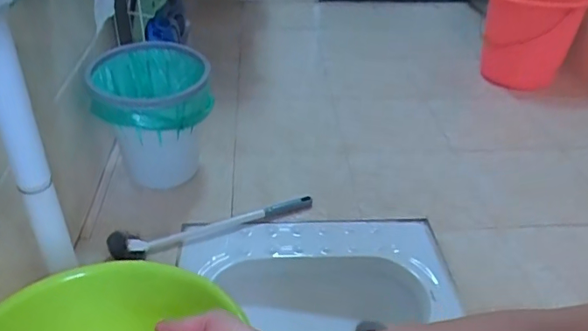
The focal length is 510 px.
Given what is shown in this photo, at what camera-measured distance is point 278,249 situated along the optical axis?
3.582 feet

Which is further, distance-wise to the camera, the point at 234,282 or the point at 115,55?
the point at 115,55

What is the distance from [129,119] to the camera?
3.351ft

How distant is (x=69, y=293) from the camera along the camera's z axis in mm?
569

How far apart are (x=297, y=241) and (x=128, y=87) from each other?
528 millimetres

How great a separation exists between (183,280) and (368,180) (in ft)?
2.320

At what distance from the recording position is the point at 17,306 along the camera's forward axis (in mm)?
551

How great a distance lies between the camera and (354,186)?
124.0cm

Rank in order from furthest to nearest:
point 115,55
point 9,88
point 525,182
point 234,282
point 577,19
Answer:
point 577,19 → point 525,182 → point 115,55 → point 234,282 → point 9,88

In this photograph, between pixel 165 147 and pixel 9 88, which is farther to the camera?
pixel 165 147

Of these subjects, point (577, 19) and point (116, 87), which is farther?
point (577, 19)

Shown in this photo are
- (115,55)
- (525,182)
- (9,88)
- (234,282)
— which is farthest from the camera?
(525,182)

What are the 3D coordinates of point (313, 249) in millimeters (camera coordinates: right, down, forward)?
(42, 180, 1087)

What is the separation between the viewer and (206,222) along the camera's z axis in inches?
44.76

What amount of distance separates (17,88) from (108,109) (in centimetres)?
35.5

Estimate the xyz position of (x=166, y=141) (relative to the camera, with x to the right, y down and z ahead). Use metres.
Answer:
(-0.280, -0.053, 1.112)

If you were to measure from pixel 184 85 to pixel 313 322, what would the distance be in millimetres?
610

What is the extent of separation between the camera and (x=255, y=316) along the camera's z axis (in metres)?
1.065

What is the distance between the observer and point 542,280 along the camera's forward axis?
1088mm

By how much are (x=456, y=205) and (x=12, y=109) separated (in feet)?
3.004

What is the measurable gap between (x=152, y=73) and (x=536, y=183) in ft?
3.292

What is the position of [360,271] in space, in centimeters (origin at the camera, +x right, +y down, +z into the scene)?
(14.3, 22.7, 107.8)

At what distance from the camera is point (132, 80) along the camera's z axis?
1176 millimetres
